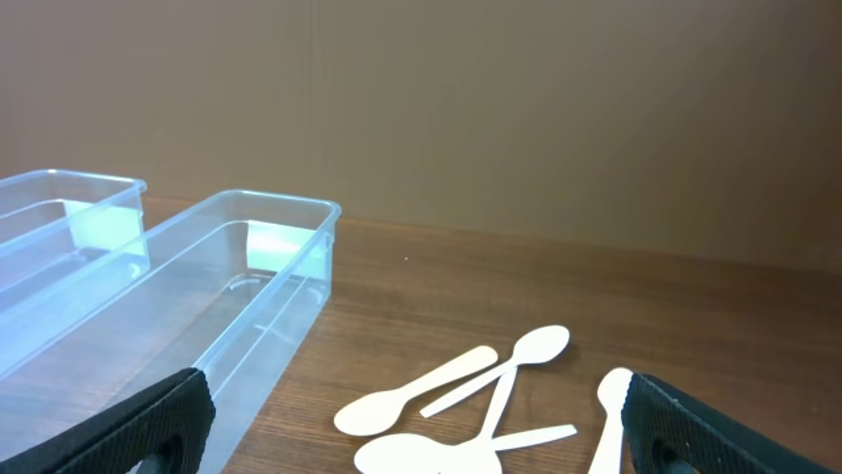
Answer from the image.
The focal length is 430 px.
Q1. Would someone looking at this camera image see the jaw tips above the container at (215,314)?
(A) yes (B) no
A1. B

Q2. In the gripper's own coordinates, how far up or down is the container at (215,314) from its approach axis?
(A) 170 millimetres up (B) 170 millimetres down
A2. B

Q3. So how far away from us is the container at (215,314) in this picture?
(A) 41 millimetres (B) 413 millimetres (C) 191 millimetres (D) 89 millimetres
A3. B

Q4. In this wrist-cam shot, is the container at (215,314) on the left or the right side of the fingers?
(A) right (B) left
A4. B

